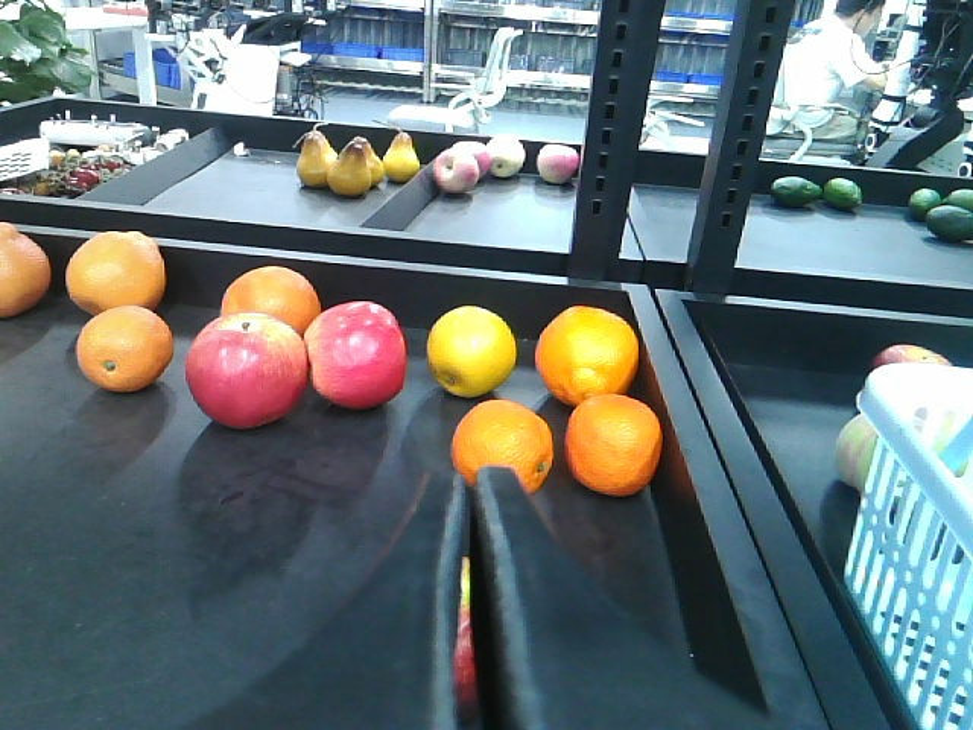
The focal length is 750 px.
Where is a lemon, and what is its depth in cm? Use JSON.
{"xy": [472, 345], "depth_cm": 67.0}
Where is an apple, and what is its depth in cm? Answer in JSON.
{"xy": [245, 358], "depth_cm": 59.3}
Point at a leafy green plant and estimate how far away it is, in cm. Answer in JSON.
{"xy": [41, 61], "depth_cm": 233.8}
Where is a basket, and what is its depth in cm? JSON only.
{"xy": [909, 554], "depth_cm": 40.6}
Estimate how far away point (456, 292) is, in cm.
83.0
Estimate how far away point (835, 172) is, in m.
1.518
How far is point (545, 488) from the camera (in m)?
0.585
